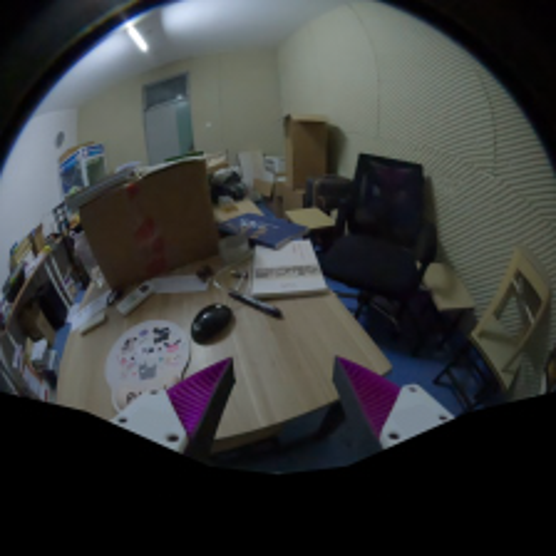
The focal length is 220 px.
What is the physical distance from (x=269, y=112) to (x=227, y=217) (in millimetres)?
3449

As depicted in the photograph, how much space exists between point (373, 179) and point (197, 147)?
10.647 ft

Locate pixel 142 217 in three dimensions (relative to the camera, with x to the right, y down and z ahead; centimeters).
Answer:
(-38.4, -17.1, 51.1)

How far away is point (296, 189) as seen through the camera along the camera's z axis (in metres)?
2.191

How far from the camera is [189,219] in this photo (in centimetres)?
59.0

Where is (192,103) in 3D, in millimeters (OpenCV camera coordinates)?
(-1506, -3053, 2603)

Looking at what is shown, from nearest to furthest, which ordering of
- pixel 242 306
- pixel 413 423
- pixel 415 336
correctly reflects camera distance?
pixel 413 423 < pixel 242 306 < pixel 415 336

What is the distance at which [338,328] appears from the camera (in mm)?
416

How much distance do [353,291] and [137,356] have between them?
1.397m

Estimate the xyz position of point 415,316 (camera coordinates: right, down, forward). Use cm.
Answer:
(90.9, 25.8, 121.3)

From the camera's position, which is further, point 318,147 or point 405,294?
point 318,147

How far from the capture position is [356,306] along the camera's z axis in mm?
1376

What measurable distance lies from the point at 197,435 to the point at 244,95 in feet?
14.175

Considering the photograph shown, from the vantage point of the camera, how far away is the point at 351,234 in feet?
4.417

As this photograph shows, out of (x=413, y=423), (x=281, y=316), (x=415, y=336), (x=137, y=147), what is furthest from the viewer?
(x=137, y=147)

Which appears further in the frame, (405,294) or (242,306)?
(405,294)

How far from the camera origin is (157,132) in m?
2.723

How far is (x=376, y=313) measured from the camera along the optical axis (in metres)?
1.331

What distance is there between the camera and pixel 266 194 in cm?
300.6

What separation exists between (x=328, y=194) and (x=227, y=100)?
9.523ft

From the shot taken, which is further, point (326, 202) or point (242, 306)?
point (326, 202)

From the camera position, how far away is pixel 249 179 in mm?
3505

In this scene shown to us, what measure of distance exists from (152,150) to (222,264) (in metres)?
3.775
